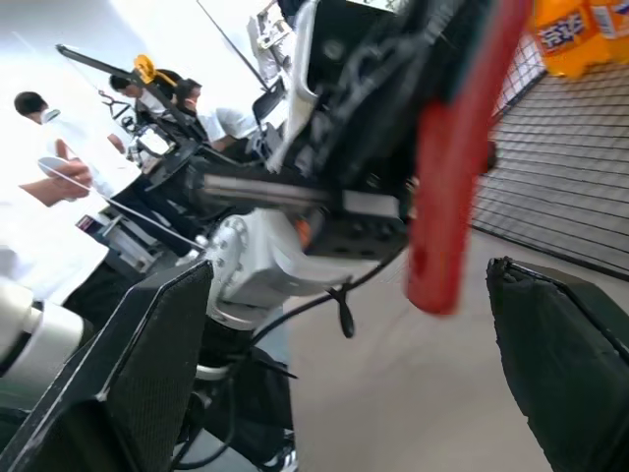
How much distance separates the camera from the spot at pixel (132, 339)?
6.2 centimetres
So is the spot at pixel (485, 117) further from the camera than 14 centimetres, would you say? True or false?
false
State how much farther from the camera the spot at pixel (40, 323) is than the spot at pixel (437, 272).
16.9 centimetres
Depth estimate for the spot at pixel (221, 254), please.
25.1 centimetres
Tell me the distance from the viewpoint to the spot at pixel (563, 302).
7.0 centimetres
